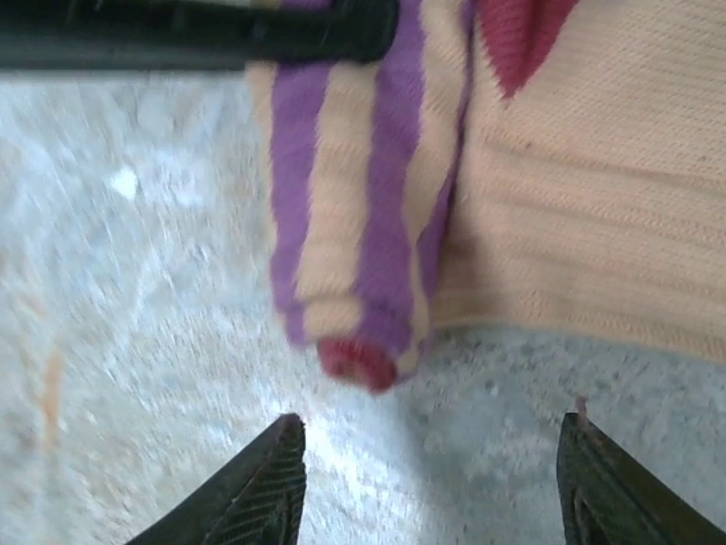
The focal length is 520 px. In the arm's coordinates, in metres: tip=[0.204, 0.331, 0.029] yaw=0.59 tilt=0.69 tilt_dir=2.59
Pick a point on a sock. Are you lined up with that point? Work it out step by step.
Sock: at (359, 138)
Spot straight below the gripper: (463, 425)
Gap right in the image ≈ -0.011 m
Gap up in the image ≈ 0.057 m
Image right, in the arm's axes = (cos(yaw), sin(yaw)) = (cos(0.59), sin(0.59)) = (0.831, 0.556)
Image up, in the arm's axes = (-sin(yaw), cos(yaw)) = (-0.556, 0.831)
Move = gap right × image right + gap up × image up = -0.011 × (0.831, 0.556) + 0.057 × (-0.556, 0.831) = (-0.041, 0.041) m
Target = tip + move = (0.204, 0.331) + (-0.041, 0.041) = (0.163, 0.372) m
Length of the move = √((-0.041)² + 0.041²) = 0.058 m
Lined up (within 0.02 m)? 0.058 ≥ 0.02, so no
